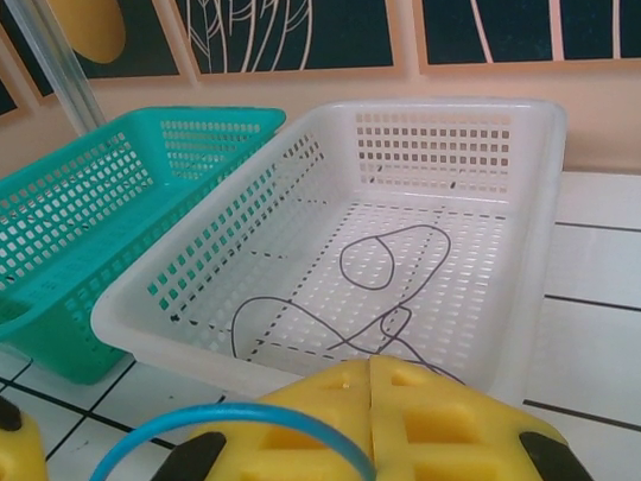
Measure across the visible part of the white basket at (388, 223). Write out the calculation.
Physical size ≈ 26.4 cm
Edge pixels: (158, 242), (546, 252)
Apparent size = sqrt((546 - 158)^2 + (252 - 242)^2) = 388 px
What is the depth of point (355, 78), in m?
0.602
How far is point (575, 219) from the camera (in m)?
0.450
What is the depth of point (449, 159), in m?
0.494
